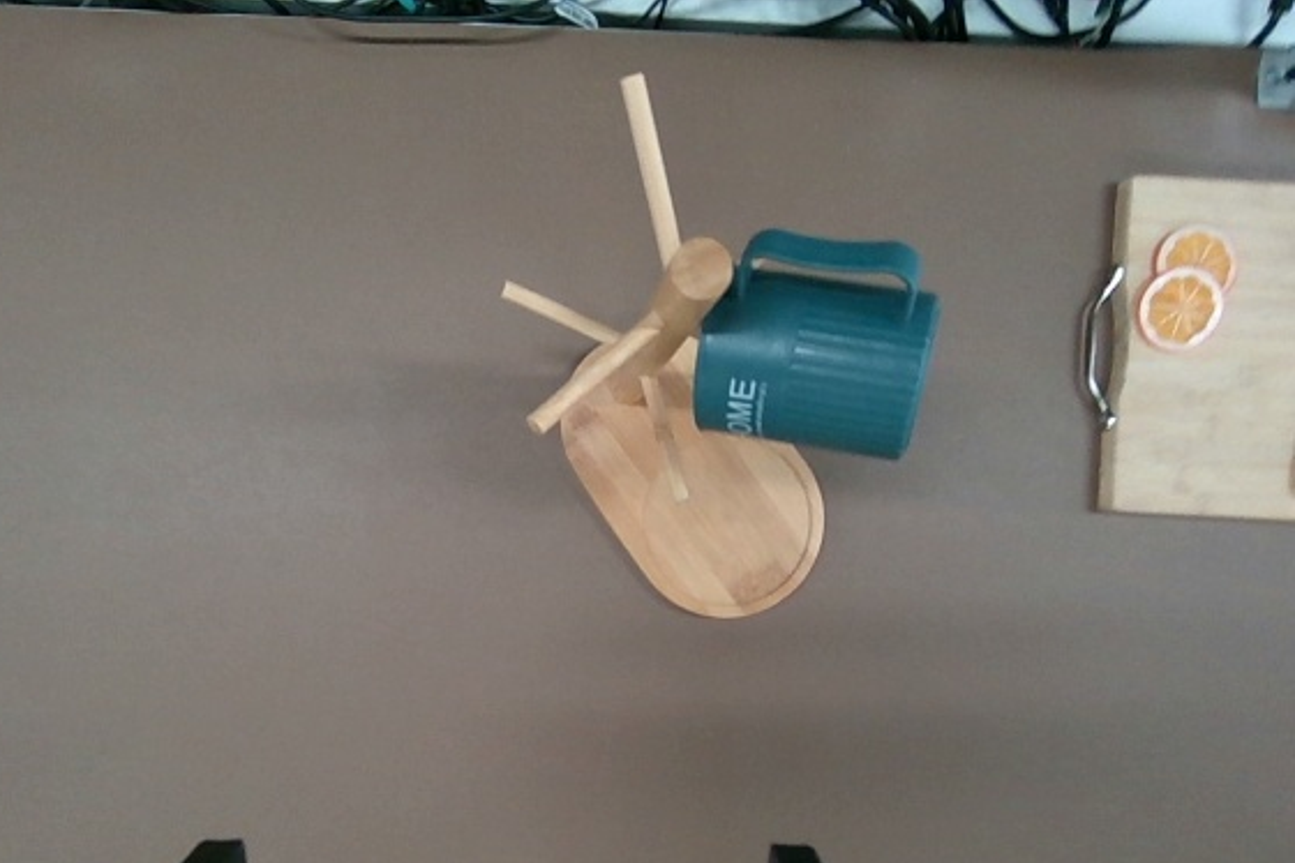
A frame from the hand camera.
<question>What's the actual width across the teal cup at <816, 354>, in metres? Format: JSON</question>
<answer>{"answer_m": 0.10}</answer>
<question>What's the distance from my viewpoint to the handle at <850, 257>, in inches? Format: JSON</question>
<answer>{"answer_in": 15}</answer>
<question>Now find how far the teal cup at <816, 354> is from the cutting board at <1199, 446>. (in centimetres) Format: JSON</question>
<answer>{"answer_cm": 43}</answer>
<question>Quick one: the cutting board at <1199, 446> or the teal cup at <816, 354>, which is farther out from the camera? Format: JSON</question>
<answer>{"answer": "cutting board"}</answer>
